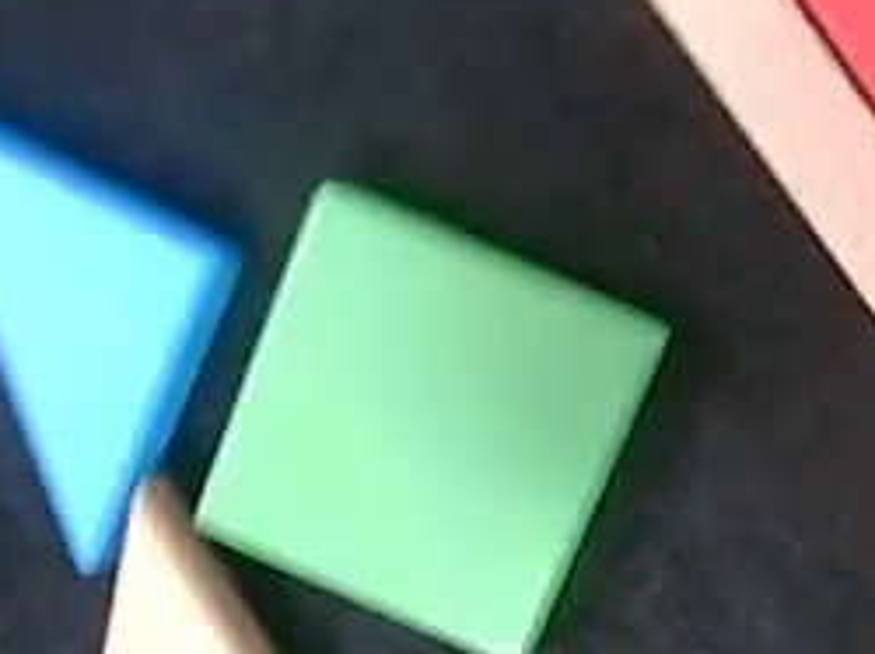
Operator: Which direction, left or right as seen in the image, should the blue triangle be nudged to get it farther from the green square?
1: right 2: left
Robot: 2
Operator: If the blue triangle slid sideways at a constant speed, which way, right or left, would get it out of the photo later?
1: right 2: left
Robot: 1
